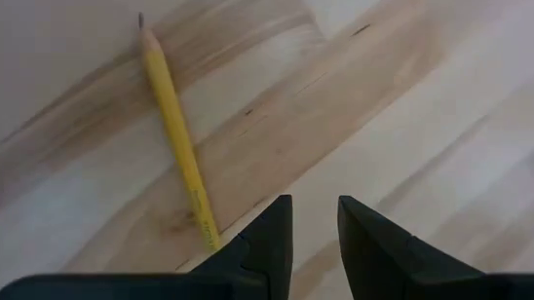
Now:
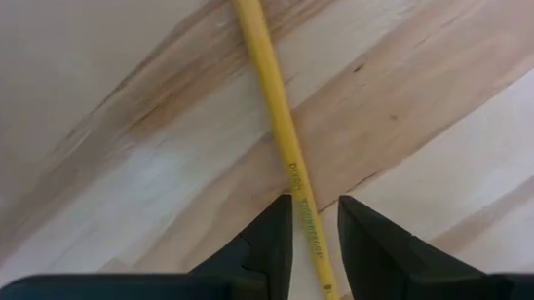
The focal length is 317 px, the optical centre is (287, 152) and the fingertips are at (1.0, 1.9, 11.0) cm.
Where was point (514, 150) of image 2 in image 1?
[373, 174]
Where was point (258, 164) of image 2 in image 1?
[165, 192]
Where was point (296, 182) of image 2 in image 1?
[198, 206]
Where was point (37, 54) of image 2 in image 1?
out of view
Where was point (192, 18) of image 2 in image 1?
[105, 67]
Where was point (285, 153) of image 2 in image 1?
[187, 181]
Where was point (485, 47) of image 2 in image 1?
[344, 98]
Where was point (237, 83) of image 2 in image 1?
[145, 122]
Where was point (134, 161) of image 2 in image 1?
[44, 190]
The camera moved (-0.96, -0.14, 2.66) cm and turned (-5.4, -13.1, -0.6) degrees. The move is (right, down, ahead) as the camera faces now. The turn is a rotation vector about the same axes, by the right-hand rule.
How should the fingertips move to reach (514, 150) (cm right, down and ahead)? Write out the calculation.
In image 1: (373, 174)
Lens distortion: small
Without the rotation = (373, 174) rotated by (5.4, 13.1, 0.6) degrees = (457, 146)
Disparity in x = 457 − 514 = -57 px
Pixels from centre = 457 − 287 = 170 px
Depth = (focal length × move right − pixels from centre × move ahead) ÷ disparity = (317 × (-0.96) − 170 × 2.66) ÷ (-57) = (-304.32 − 452.2) ÷ (-57) = -756.52 ÷ (-57) = 13.3 cm
Right of the camera ≈ 9.7 cm
Down from the camera ≈ -0.1 cm
From the fingertips = (right, down, depth) − fingertips = (9.7, -0.1, 13.3) − (1.0, 1.9, 11.0) = (8.7, -2.0, 2.3) cm
Between the fingers? no
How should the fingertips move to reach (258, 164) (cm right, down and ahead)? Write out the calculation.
In image 1: (165, 192)
Lens distortion: small
Without the rotation = (165, 192) rotated by (5.4, 13.1, 0.6) degrees = (243, 160)
Disparity in x = 243 − 258 = -15 px
Pixels from centre = 243 − 287 = -44 px
Depth = (focal length × move right − pixels from centre × move ahead) ÷ disparity = (317 × (-0.96) − (-44) × 2.66) ÷ (-15) = (-304.32 − (-117.04)) ÷ (-15) = -187.28 ÷ (-15) = 12.5 cm
Right of the camera = (x − centre x) × depth ÷ focal length = (258 − 287) × 12.5 ÷ 317 = -1.1 cm
Down from the camera = (y − centre y) × depth ÷ focal length = (164 − 152) × 12.5 ÷ 317 = 0.5 cm
From the fingertips = (right, down, depth) − fingertips = (-1.1, 0.5, 12.5) − (1.0, 1.9, 11.0) = (-2.1, -1.4, 1.5) cm
Between the fingers? no
